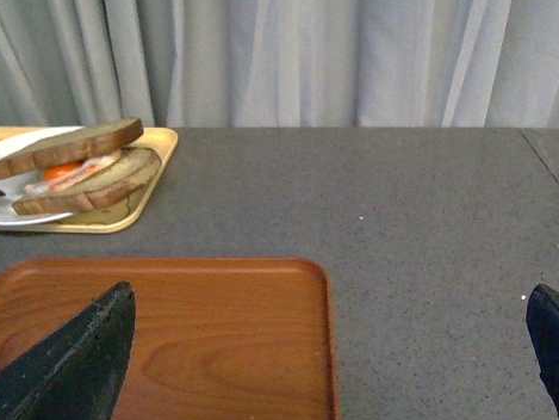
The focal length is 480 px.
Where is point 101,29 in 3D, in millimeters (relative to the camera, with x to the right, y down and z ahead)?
(-237, -241, 627)

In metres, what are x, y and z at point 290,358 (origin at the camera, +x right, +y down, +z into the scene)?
(0.009, 0.115, 0.372)

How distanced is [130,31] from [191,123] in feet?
0.513

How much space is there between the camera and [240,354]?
37.6 cm

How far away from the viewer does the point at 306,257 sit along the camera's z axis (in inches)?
18.41

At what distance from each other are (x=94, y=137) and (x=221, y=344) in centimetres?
25.7

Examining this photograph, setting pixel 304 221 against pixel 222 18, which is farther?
pixel 222 18

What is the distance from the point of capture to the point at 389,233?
494 mm

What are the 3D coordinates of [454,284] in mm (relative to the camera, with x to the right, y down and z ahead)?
(161, 68, 433)

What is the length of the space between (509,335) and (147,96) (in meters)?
0.553

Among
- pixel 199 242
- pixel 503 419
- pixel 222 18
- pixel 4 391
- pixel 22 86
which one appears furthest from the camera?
pixel 22 86

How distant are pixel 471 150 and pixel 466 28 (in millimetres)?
159

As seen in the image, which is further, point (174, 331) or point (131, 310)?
point (174, 331)

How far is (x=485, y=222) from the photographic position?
1.654ft

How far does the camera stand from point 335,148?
25.43 inches

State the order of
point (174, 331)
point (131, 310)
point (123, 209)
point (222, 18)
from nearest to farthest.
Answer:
point (131, 310) < point (174, 331) < point (123, 209) < point (222, 18)

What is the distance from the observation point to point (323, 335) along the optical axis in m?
0.390

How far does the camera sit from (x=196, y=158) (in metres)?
0.633

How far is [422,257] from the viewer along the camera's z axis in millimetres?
463

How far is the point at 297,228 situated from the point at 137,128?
0.213m

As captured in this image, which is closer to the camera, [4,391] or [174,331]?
[4,391]

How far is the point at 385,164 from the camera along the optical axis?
23.99 inches

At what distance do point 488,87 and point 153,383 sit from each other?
546mm
